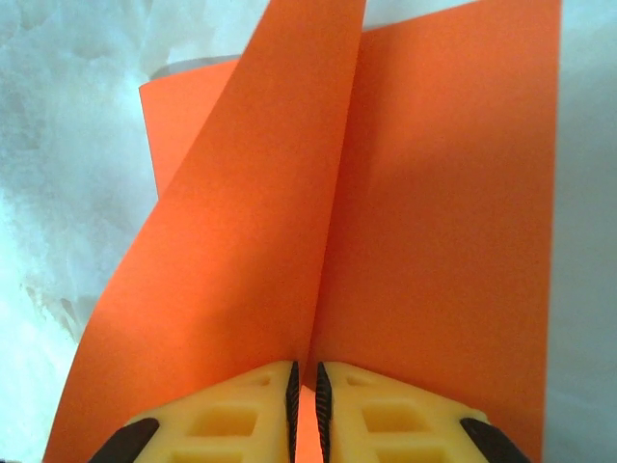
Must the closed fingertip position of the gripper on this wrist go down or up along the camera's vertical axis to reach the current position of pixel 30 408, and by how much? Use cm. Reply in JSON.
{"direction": "down", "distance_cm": 6.5}

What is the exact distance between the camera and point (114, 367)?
93mm

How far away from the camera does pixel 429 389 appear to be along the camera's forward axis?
0.076 metres

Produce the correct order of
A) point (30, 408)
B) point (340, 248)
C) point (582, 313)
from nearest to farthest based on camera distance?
1. point (582, 313)
2. point (340, 248)
3. point (30, 408)

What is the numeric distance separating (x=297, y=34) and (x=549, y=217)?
0.054m

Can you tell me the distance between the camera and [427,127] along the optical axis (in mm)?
68

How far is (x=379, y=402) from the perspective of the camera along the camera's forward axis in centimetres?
7.0

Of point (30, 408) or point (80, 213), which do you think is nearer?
point (80, 213)

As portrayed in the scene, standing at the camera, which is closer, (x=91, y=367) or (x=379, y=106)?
(x=379, y=106)

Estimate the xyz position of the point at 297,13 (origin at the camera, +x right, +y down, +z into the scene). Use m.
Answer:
(-0.002, -0.040, 0.068)

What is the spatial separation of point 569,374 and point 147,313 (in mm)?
85

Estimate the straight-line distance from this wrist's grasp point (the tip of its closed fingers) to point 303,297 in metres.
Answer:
0.025

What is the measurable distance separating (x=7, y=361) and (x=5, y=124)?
144 millimetres

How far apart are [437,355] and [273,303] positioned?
3.5 cm

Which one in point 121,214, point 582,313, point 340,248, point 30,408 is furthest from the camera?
point 30,408

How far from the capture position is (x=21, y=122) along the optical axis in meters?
0.156

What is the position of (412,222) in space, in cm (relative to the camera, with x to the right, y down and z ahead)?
(2.0, -0.3, 7.3)

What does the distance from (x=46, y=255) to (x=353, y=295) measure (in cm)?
15.2

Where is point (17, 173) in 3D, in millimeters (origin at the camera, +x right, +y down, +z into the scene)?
(-130, -28, 167)

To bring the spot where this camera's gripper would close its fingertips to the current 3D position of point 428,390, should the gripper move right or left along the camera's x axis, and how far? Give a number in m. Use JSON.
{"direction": "right", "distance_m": 0.024}

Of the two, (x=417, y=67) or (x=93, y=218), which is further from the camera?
(x=93, y=218)

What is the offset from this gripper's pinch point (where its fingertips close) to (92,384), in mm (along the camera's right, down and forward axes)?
(-55, 2, 2)

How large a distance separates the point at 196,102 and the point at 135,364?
0.068 metres

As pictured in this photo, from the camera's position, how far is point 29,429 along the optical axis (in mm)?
225

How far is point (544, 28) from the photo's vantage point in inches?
2.24

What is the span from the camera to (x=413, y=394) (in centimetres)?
7.2

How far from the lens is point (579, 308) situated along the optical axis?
0.202ft
